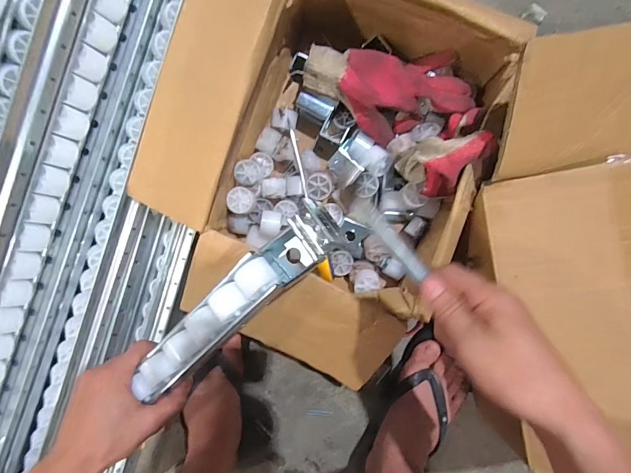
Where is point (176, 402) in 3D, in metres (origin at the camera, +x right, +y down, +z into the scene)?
(-0.145, 0.173, 0.357)

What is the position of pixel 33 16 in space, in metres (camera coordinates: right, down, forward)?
(-0.282, -0.220, 0.347)

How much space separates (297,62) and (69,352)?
19.67 inches

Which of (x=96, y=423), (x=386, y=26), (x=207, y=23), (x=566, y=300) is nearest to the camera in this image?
(x=96, y=423)

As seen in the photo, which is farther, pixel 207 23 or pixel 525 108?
pixel 207 23

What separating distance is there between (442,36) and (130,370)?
0.521 metres

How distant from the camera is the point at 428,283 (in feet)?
0.893

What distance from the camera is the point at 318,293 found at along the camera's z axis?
40.5 cm

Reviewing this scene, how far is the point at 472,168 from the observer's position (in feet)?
1.282

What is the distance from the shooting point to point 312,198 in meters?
0.465

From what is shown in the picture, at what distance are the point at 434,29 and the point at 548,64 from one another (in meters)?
0.172

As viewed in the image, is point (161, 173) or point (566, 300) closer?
point (566, 300)

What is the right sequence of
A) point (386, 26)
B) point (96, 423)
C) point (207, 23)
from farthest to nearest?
point (386, 26)
point (207, 23)
point (96, 423)

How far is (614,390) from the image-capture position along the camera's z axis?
334 millimetres

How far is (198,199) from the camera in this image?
1.263 ft

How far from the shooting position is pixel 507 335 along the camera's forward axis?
229 mm

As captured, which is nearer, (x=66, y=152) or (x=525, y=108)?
(x=525, y=108)

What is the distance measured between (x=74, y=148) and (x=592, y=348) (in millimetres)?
615

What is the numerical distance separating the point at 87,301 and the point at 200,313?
238mm

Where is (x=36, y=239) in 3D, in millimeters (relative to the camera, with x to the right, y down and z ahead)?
(-335, 4, 415)

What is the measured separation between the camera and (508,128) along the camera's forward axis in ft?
1.082

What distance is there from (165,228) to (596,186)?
0.516 metres

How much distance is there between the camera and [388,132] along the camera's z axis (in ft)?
1.465
